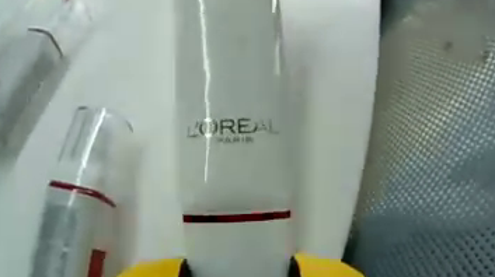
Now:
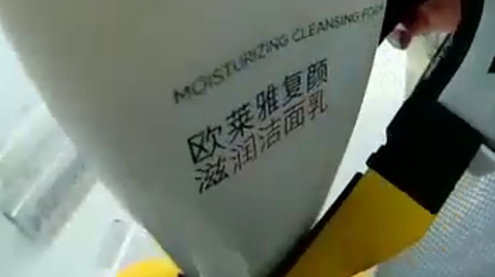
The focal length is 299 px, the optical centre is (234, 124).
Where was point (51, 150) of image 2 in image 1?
[10, 57]
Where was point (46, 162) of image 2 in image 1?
[7, 70]
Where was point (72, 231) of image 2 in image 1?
[38, 138]
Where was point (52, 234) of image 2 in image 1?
[20, 145]
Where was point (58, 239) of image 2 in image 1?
[25, 150]
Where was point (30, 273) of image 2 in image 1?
[1, 193]
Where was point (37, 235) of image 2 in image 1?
[4, 151]
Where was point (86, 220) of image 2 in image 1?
[52, 123]
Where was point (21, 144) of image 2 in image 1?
out of view
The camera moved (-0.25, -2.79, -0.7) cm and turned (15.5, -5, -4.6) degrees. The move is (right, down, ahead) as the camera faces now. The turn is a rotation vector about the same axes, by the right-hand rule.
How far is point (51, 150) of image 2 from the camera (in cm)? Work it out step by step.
Same point in image 1: (10, 57)
Lens distortion: too large to triangulate
Depth ~ 17.3 cm
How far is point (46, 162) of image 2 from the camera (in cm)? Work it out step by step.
Same point in image 1: (7, 70)
Lens distortion: too large to triangulate
Depth ~ 16.5 cm
